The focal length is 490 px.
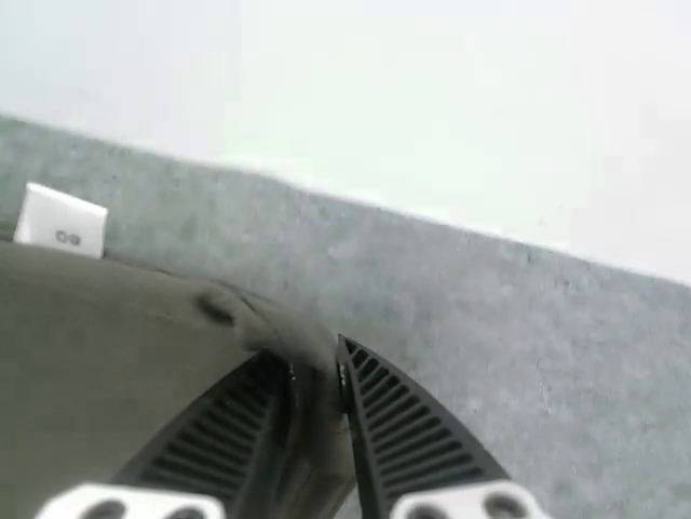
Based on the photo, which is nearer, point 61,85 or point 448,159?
point 61,85

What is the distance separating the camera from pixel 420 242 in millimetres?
338

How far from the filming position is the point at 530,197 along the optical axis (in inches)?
13.97

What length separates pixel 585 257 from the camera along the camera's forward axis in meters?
0.384

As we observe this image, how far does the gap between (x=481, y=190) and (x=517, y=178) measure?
2.6cm

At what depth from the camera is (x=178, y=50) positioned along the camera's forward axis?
0.937 ft

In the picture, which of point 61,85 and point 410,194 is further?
point 410,194

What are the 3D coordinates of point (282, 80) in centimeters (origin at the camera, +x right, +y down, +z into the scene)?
(-4.4, -10.8, 29.4)

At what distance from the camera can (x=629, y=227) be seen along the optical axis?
1.221ft

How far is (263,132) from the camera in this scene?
1.022ft

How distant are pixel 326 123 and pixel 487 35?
10.8 cm

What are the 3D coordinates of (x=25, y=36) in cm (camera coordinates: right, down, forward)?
(-18.2, -12.4, 26.7)

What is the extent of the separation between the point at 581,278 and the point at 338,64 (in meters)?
0.240

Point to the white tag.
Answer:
[64, 222]

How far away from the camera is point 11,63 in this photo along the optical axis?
26.6cm

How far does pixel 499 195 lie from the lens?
0.354 metres

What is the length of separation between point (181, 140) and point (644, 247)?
35.0cm
